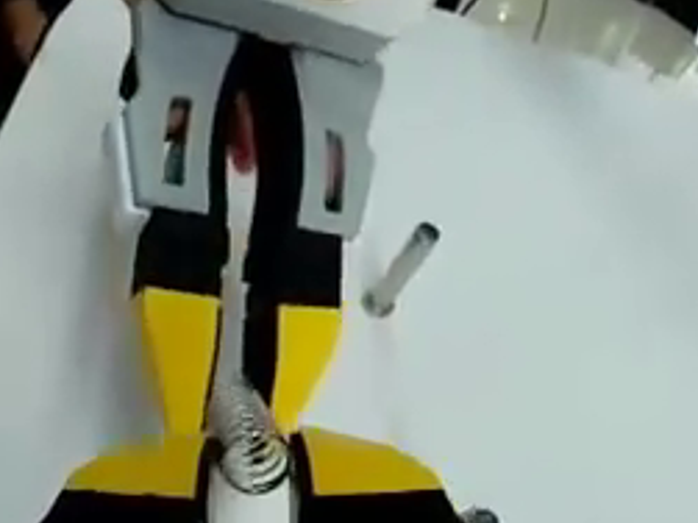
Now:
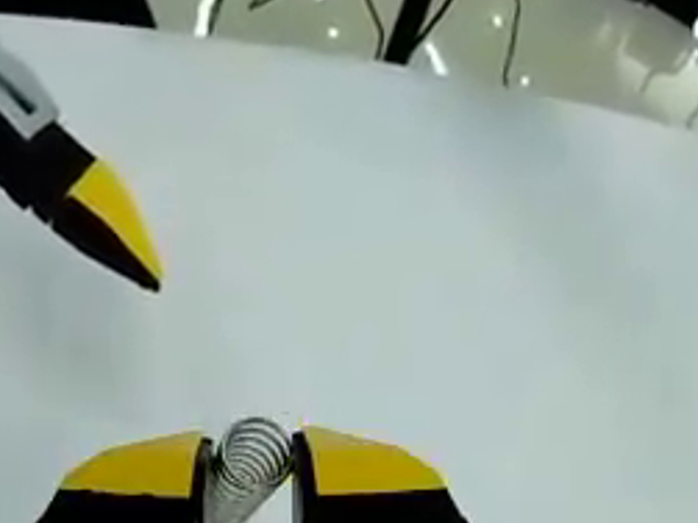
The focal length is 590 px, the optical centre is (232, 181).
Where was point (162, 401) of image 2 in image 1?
hidden
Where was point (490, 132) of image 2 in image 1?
[532, 70]
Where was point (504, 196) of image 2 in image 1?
[546, 114]
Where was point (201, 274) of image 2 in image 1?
hidden
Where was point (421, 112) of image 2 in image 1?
[479, 50]
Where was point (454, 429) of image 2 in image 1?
[531, 253]
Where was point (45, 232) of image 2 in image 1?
hidden
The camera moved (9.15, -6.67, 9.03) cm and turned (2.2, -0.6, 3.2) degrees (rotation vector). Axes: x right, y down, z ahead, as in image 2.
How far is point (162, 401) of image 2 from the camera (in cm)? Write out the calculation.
In image 1: hidden, so can't triangulate
Depth ≈ 23.2 cm
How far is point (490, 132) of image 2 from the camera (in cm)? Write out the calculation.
In image 1: (532, 70)
Lens distortion: too large to triangulate
Depth ≈ 43.0 cm
